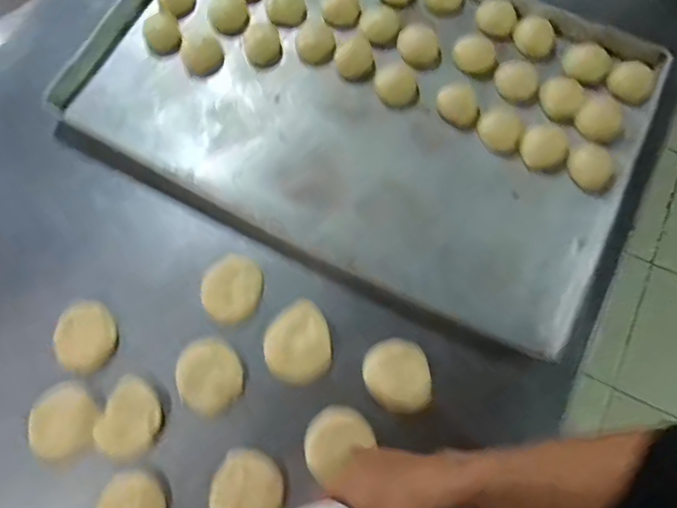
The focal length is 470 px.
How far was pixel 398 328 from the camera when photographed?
0.538 meters

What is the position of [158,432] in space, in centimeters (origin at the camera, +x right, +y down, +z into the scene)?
(-19.9, 19.8, 52.4)

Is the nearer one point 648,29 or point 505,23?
point 505,23

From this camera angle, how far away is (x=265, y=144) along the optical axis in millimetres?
615

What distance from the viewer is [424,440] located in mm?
506

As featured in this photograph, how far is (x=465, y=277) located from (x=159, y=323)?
371mm

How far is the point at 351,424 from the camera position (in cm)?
50.6

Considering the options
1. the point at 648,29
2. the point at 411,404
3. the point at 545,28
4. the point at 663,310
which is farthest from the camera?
the point at 663,310

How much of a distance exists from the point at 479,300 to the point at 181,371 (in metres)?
0.352

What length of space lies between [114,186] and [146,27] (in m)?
0.232

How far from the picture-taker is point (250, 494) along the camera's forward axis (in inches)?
19.60

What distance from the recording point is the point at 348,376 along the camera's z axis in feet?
1.748

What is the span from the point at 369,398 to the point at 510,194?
0.999 feet

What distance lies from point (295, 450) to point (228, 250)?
0.792 ft

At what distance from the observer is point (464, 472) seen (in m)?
0.388

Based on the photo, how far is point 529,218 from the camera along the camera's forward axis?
1.928 ft

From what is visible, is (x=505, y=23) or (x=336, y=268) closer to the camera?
(x=336, y=268)

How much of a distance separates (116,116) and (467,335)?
52.1 cm

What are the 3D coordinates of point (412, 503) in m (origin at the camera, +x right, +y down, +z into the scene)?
(0.060, 0.202, 0.386)

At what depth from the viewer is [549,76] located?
2.102 feet

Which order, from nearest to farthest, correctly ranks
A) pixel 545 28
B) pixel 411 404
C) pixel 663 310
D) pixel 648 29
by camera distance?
pixel 411 404 < pixel 545 28 < pixel 648 29 < pixel 663 310

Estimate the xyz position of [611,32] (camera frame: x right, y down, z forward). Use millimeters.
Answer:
(352, -286, 612)

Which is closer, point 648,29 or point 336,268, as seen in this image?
point 336,268
